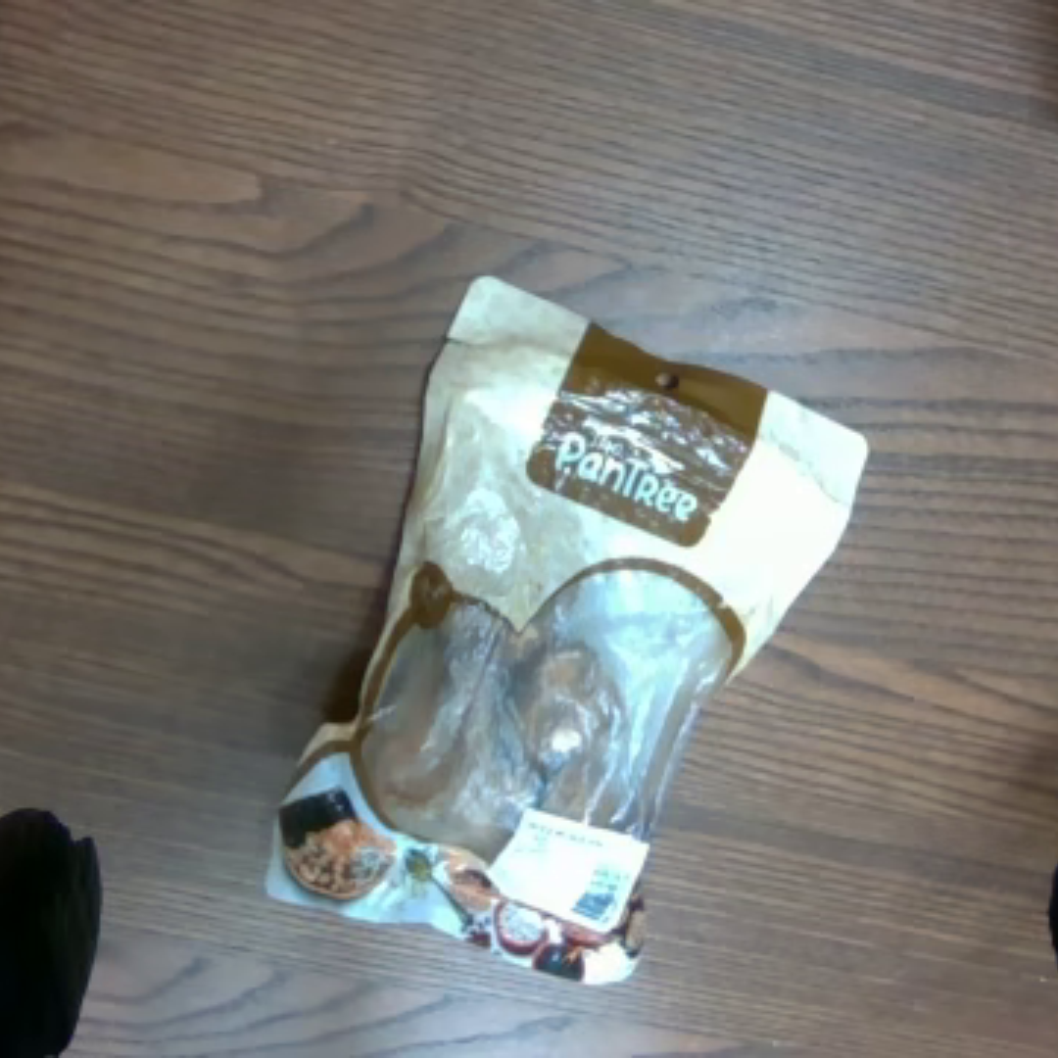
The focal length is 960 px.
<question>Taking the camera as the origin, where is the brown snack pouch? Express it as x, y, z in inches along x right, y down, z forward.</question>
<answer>(1.3, -0.6, 13.1)</answer>
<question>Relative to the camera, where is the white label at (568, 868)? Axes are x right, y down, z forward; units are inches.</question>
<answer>(0.4, 4.5, 12.9)</answer>
